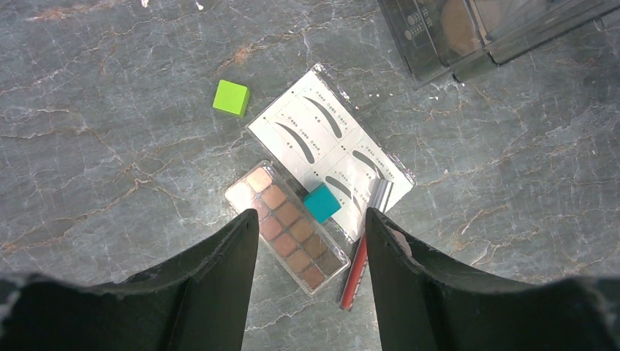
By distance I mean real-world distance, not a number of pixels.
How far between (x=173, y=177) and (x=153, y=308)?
0.859 ft

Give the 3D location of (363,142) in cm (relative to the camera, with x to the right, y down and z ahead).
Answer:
(4.7, -3.3, 30.7)

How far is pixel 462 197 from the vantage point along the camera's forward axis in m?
0.32

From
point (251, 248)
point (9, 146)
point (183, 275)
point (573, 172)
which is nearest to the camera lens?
point (183, 275)

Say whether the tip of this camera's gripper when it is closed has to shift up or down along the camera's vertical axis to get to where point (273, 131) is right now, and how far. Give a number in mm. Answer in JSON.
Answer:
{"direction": "up", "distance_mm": 60}

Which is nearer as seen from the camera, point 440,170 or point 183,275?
point 183,275

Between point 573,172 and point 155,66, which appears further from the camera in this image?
point 573,172

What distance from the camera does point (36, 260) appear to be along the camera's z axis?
28.1 centimetres

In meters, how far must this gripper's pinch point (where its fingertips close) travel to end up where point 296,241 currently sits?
0.16

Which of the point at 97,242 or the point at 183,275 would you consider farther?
the point at 97,242

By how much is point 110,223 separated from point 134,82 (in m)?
0.13

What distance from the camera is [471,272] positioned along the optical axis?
77mm

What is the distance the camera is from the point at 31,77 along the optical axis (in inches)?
10.83

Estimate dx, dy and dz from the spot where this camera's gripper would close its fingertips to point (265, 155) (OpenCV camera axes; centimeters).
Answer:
(-4.5, -3.8, 15.0)

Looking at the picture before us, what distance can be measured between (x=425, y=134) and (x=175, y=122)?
240 mm

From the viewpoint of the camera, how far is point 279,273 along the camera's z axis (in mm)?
305

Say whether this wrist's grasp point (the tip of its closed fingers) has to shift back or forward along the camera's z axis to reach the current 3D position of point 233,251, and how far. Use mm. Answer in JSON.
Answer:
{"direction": "back", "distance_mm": 47}

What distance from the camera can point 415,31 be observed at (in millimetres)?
295

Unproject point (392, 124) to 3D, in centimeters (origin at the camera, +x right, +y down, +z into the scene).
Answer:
(7.6, -5.1, 31.1)

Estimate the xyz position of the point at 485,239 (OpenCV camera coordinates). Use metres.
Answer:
(0.177, 0.066, 0.326)

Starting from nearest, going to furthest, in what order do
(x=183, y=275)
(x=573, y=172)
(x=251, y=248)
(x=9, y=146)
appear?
(x=183, y=275) → (x=251, y=248) → (x=9, y=146) → (x=573, y=172)

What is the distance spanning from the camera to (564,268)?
0.34 m

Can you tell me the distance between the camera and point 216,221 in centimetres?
29.7

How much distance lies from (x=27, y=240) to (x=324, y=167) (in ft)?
0.91

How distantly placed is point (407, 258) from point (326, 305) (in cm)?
24.7

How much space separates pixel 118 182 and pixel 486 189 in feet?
1.18

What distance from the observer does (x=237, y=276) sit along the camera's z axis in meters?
0.11
